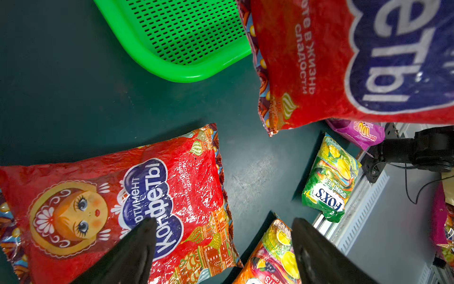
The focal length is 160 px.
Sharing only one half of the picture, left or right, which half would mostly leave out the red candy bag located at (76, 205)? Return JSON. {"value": "right"}
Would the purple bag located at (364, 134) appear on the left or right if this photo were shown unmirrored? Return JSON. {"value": "right"}
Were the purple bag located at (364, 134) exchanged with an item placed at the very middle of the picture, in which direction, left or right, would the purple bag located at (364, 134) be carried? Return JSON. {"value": "left"}
